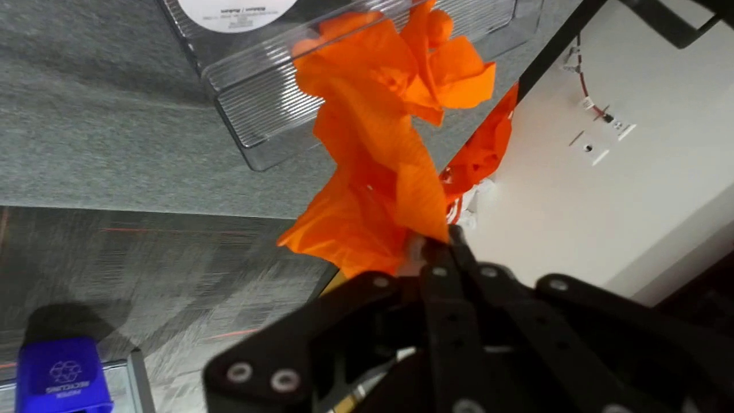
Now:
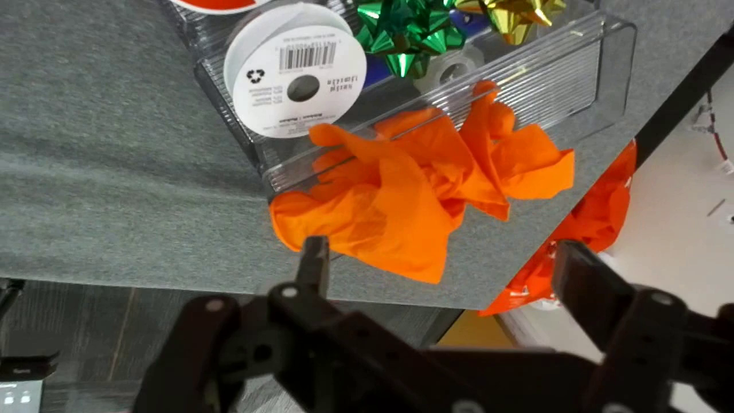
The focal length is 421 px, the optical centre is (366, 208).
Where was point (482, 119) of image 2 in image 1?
[421, 26]
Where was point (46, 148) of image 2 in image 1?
out of view
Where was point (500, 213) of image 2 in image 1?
[435, 119]
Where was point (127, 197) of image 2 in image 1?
[25, 98]
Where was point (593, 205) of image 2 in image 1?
[482, 135]
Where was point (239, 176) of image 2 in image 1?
[161, 79]
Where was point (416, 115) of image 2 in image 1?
[360, 17]
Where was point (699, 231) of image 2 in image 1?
[562, 159]
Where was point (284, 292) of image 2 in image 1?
on the gripper
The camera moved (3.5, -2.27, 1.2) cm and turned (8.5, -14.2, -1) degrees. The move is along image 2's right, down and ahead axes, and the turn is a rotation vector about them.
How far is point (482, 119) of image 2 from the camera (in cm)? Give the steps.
In image 1: (421, 26)
Lens distortion: small
Without the rotation = (421, 26) rotated by (-8.5, 14.2, 1) degrees = (530, 89)
Disparity in x = 530 - 482 = 48 px
Pixels from centre = 530 - 366 = 164 px
Depth = (focal length * move right - pixels from centre * move ahead) / disparity = (421 * 3.5 - 164 * 1.2) / 48 = (1473.5 - 196.8) / 48 = 1276.7 / 48 = 26.6 cm
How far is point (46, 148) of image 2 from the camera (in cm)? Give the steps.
In image 1: out of view, so can't triangulate
Estimated depth ~ 29.0 cm
